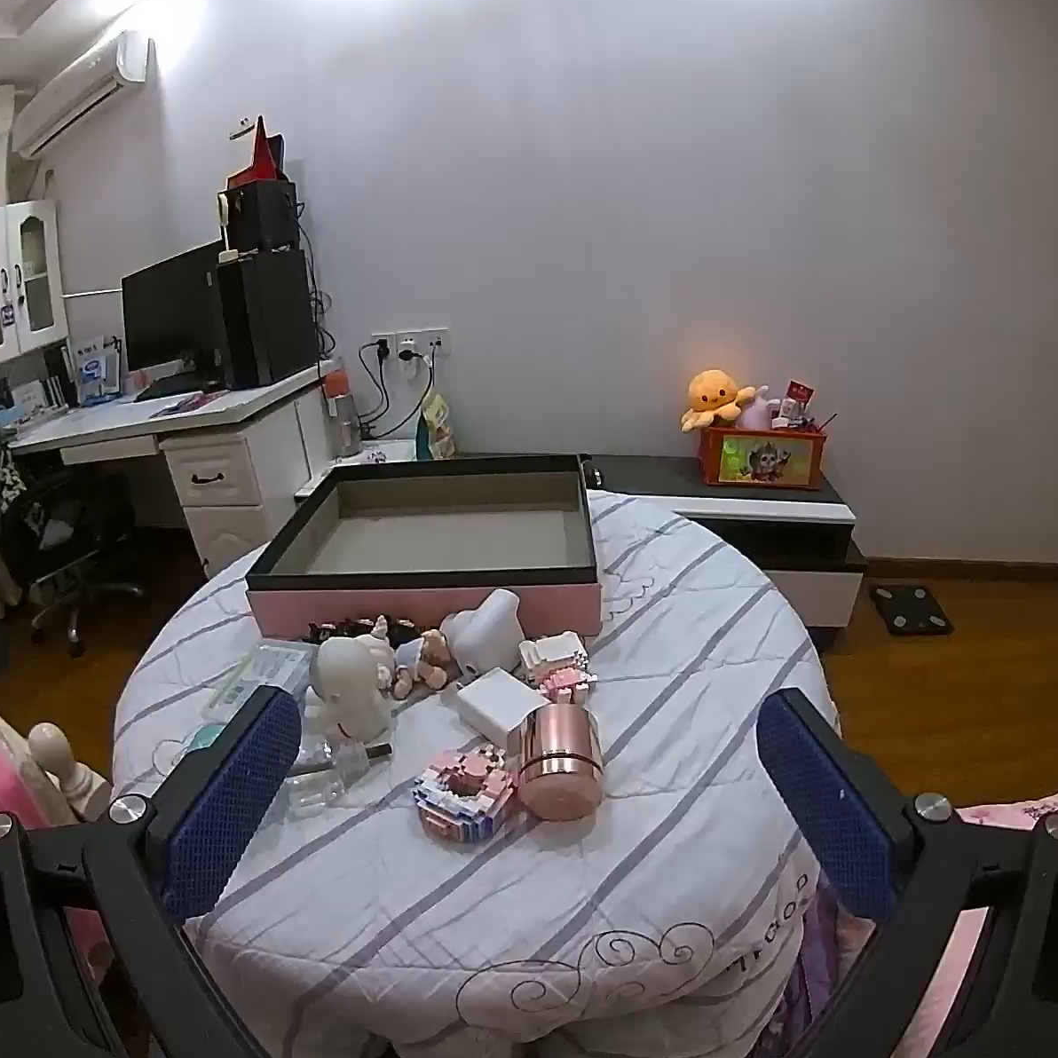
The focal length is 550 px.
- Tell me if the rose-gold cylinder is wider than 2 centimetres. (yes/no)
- Yes.
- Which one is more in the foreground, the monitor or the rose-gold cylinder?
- The rose-gold cylinder.
